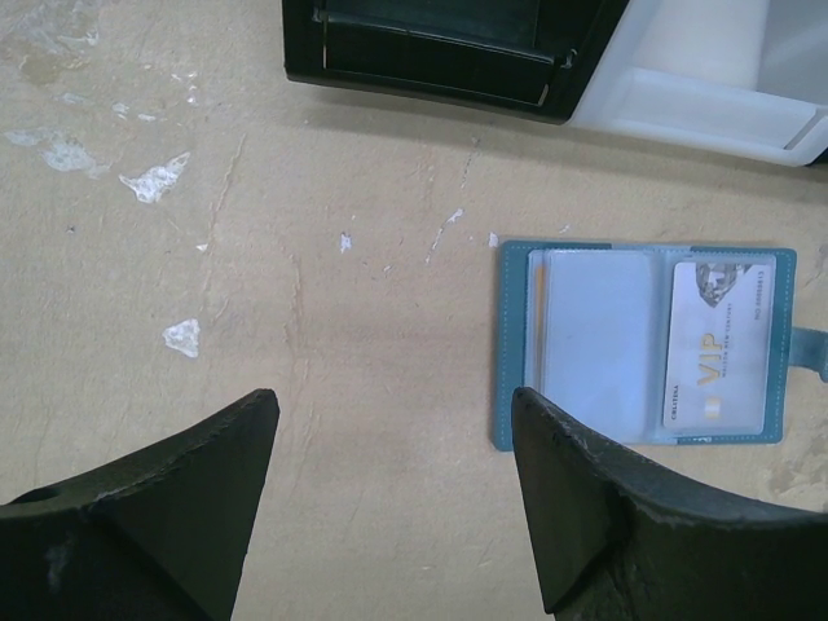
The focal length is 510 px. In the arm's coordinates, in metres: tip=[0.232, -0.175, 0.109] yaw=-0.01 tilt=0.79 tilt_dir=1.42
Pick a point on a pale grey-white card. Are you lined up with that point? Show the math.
Pale grey-white card: pixel (718, 339)
Spot straight below the gripper: (373, 356)
Gap right in the picture ≈ 0.176 m
Gap up in the picture ≈ 0.008 m
Picture right, in the arm's axes = (cos(yaw), sin(yaw)) = (cos(-0.01), sin(-0.01)) = (1.000, -0.010)
Picture up, in the arm's axes = (-sin(yaw), cos(yaw)) = (0.010, 1.000)
Move = gap right × picture right + gap up × picture up = 0.176 × (1.000, -0.010) + 0.008 × (0.010, 1.000) = (0.176, 0.006) m
Goal = tip + move = (0.232, -0.175) + (0.176, 0.006) = (0.408, -0.169) m
Length of the move = √(0.176² + 0.006²) = 0.176 m
Lined up (within 0.02 m)? 0.176 ≥ 0.02, so no
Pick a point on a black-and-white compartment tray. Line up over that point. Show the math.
Black-and-white compartment tray: pixel (699, 110)
Spot straight below the gripper: (373, 356)
Gap right in the picture ≈ 0.136 m
Gap up in the picture ≈ 0.109 m
Picture right, in the arm's axes = (cos(yaw), sin(yaw)) = (cos(-0.01), sin(-0.01)) = (1.000, -0.010)
Picture up, in the arm's axes = (-sin(yaw), cos(yaw)) = (0.010, 1.000)
Move = gap right × picture right + gap up × picture up = 0.136 × (1.000, -0.010) + 0.109 × (0.010, 1.000) = (0.137, 0.108) m
Goal = tip + move = (0.232, -0.175) + (0.137, 0.108) = (0.369, -0.067) m
Length of the move = √(0.137² + 0.108²) = 0.174 m
Lined up already (within 0.02 m)? 0.174 ≥ 0.02, so no
